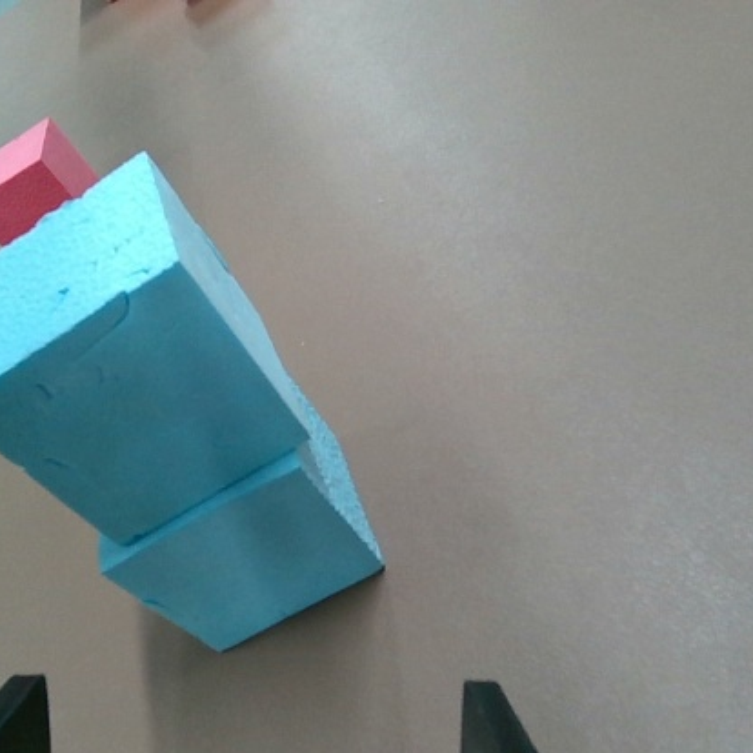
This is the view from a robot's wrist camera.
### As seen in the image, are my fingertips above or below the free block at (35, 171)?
Below

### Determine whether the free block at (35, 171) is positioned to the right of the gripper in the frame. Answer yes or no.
No

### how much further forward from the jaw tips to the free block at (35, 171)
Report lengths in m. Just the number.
0.281

